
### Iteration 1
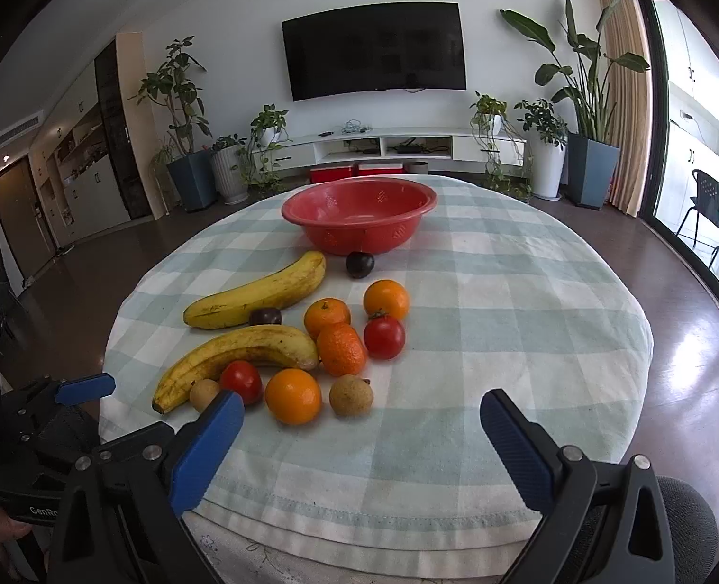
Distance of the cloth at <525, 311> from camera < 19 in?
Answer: yes

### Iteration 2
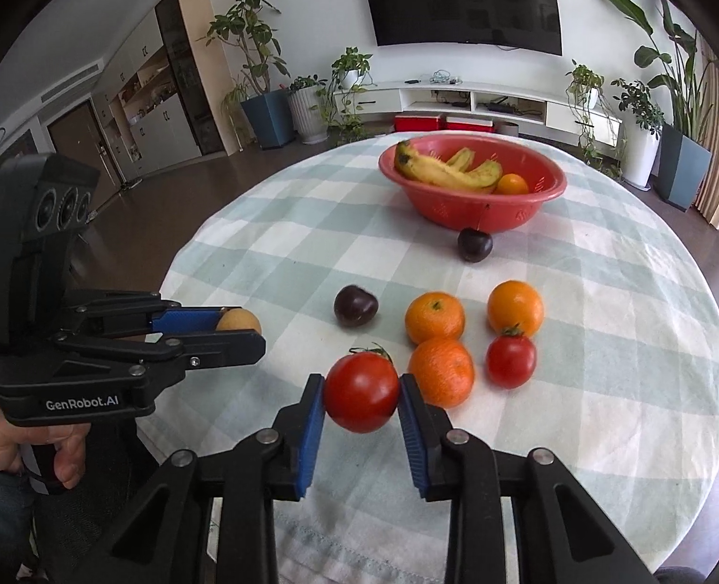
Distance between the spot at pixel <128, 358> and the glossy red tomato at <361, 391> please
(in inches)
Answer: 3.8

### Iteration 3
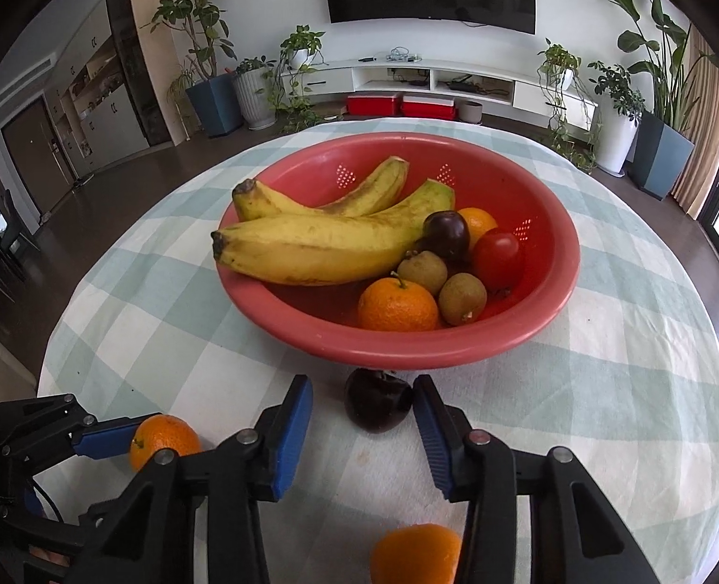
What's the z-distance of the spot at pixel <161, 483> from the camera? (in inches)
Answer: 1.9
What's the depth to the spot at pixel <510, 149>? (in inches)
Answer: 12.1
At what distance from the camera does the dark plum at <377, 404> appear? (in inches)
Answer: 4.4
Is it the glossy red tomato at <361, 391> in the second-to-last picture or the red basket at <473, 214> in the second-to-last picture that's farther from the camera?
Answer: red basket
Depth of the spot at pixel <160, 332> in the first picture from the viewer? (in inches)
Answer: 10.6
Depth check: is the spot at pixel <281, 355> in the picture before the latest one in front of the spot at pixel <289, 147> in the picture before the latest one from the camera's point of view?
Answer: yes
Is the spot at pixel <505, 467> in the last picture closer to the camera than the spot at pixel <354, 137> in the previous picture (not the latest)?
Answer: yes
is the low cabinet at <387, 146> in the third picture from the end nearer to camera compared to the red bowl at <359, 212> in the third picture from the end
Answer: no
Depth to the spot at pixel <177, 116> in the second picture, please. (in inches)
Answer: 97.6
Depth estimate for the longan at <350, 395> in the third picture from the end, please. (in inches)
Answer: 6.7
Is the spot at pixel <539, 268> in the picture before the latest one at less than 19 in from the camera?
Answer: yes
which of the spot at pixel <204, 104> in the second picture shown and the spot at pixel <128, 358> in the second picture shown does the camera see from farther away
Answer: spot at pixel <204, 104> in the second picture shown
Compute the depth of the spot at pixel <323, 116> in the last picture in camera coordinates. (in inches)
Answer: 68.5
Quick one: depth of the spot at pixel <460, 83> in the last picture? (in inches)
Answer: 57.2
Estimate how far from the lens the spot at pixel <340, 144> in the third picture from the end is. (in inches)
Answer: 84.6
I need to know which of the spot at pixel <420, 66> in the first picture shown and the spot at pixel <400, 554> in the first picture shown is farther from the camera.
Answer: spot at pixel <420, 66> in the first picture shown
